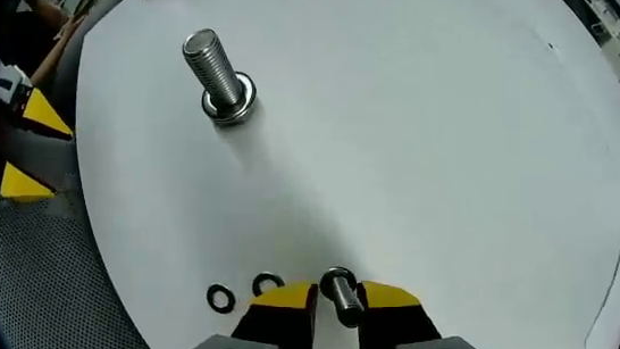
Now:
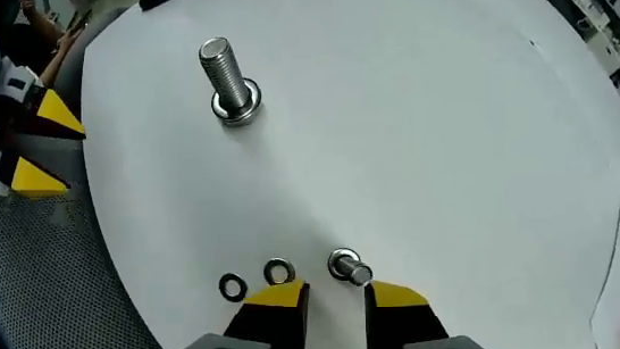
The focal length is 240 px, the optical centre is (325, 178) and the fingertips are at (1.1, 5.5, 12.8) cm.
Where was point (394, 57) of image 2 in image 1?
[405, 51]
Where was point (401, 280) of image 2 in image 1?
[393, 281]
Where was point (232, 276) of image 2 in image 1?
[220, 287]
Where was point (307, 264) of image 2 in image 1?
[299, 277]
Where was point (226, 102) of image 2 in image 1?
[217, 100]
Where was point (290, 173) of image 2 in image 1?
[287, 178]
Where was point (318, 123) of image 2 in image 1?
[320, 122]
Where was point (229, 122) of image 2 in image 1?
[222, 121]
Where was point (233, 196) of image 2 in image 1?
[225, 201]
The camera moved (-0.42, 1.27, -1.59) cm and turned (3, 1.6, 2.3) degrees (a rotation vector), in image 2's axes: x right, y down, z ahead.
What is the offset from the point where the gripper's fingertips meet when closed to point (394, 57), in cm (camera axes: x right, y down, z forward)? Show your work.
Match in image 1: (405, 51)
Lens distortion: too large to triangulate
Depth by eye ≈ 19.2 cm
Right of the camera ≈ 6.3 cm
Down from the camera ≈ -11.0 cm
From the fingertips = (right, down, depth) − fingertips = (6.3, -11.0, 19.2) − (1.1, 5.5, 12.8) = (5.2, -16.5, 6.4) cm
Between the fingers? no
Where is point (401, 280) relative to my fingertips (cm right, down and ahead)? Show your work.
Match in image 1: (393, 281)
Lens distortion: too large to triangulate
Depth by eye ≈ 14.2 cm
Right of the camera ≈ 5.0 cm
Down from the camera ≈ 6.7 cm
From the fingertips = (right, down, depth) − fingertips = (5.0, 6.7, 14.2) − (1.1, 5.5, 12.8) = (3.9, 1.2, 1.4) cm
Between the fingers? maybe
